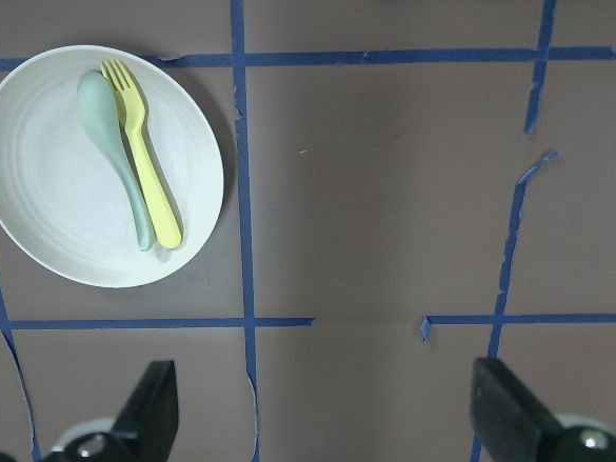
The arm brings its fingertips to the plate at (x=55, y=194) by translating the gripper 22.2 cm to the left, 3.1 cm up and 28.0 cm forward.
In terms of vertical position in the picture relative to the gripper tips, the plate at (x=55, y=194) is further up.
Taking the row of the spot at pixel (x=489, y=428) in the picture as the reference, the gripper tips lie above it.
